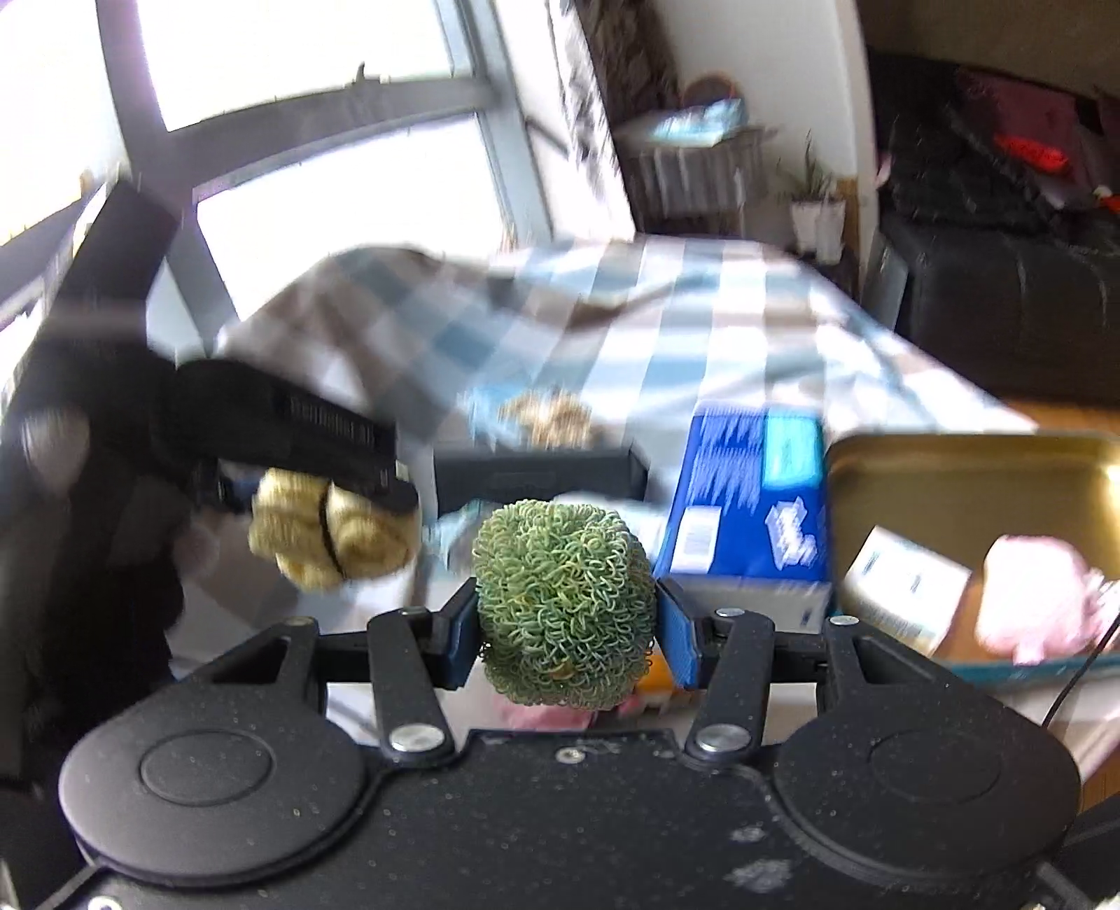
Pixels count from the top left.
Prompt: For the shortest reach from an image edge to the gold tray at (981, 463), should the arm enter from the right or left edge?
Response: right

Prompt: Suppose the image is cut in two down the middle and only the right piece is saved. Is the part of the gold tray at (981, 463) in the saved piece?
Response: yes

